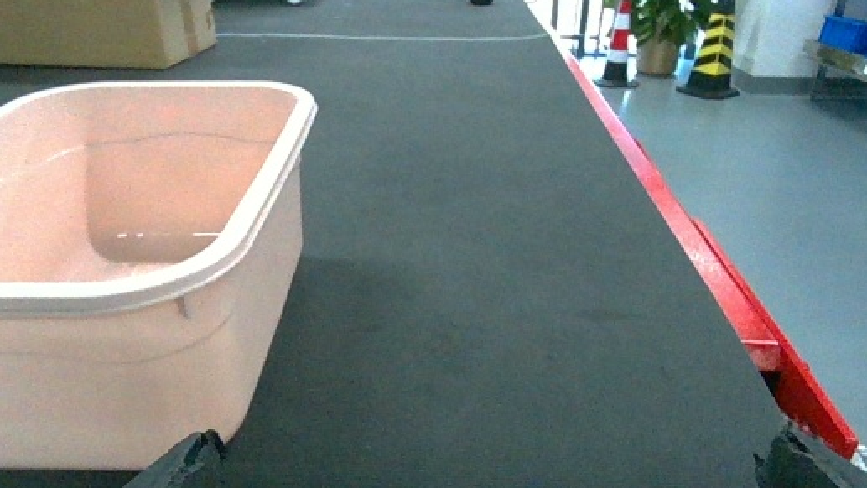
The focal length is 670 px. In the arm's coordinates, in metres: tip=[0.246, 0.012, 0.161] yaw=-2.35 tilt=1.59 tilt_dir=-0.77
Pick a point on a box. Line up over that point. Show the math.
Box: at (79, 351)
Spot straight below the gripper: below the picture
Error right in the picture ≈ -0.176 m
Error up in the picture ≈ 0.184 m
Picture right, in the arm's axes = (cos(yaw), sin(yaw)) = (cos(-2.35), sin(-2.35)) = (-0.703, -0.711)
Picture up, in the arm's axes = (-sin(yaw), cos(yaw)) = (0.711, -0.703)
Move = error right × picture right + error up × picture up = -0.176 × (-0.703, -0.711) + 0.184 × (0.711, -0.703) = (0.255, -0.004) m
Goal = tip + move = (0.246, 0.012) + (0.255, -0.004) = (0.501, 0.008) m
Distance to move = √(0.255² + (-0.004)²) = 0.255 m
Lined up to begin with (within 0.02 m)? 0.255 ≥ 0.02, so no
